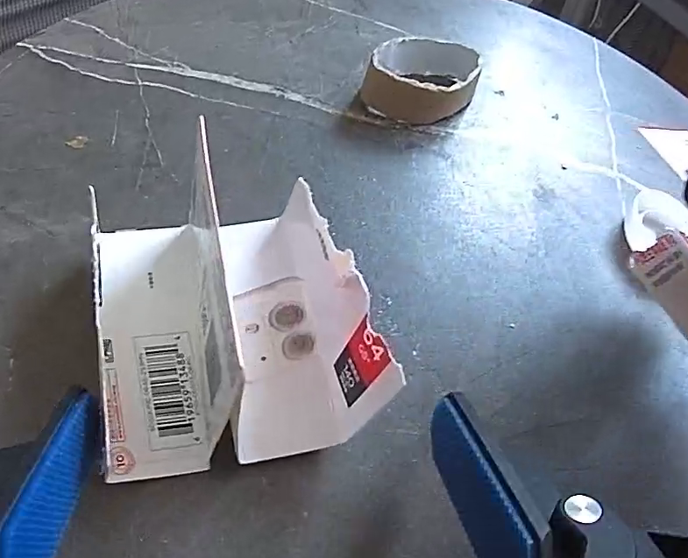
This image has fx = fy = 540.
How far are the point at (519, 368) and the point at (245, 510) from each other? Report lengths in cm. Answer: Approximately 8.8 cm
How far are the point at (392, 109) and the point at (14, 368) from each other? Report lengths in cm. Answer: Approximately 16.2 cm
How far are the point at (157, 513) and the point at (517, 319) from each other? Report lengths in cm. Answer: Approximately 11.8 cm
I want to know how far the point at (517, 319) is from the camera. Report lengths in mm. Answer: Approximately 165 mm
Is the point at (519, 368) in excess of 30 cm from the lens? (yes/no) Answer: No
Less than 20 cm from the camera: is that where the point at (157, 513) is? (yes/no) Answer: Yes
